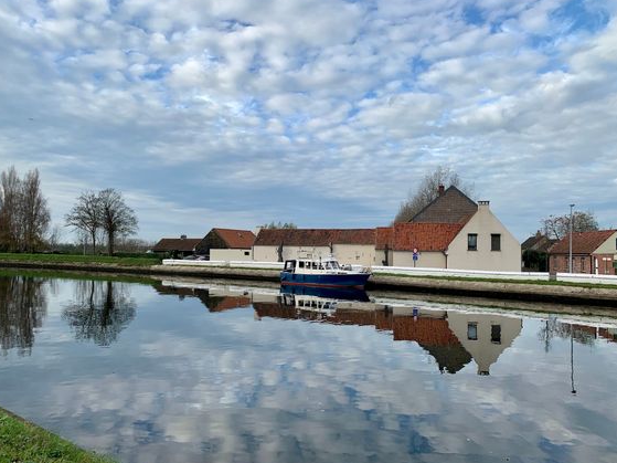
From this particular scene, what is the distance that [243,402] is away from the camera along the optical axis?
11028 millimetres

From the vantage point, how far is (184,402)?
11.0 metres

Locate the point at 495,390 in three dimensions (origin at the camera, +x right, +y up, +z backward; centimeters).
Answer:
(437, -373, -1239)

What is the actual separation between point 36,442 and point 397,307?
81.3 feet

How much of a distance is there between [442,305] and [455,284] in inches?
287

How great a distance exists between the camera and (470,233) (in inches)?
1769

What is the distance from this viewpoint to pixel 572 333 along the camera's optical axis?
21.5 metres

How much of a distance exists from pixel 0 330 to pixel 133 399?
39.5ft

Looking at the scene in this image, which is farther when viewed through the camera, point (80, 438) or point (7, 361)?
point (7, 361)

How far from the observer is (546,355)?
16.9 m

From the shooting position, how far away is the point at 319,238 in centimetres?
6233

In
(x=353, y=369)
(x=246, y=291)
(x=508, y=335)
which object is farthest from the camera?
(x=246, y=291)

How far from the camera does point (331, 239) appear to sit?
61.5 m

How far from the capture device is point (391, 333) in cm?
2089

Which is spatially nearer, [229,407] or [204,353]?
[229,407]

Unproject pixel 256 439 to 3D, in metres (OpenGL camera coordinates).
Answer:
(-0.88, -3.52, -8.92)

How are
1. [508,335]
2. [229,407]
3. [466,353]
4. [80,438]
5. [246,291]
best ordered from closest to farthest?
[80,438]
[229,407]
[466,353]
[508,335]
[246,291]

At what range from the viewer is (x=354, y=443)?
346 inches

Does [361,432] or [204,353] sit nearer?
[361,432]

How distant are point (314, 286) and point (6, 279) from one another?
30.1 metres

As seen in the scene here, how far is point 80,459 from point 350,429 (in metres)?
4.66

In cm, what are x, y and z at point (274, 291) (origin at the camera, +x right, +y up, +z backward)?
(-281, -490, -4320)

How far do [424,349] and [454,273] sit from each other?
24.1m
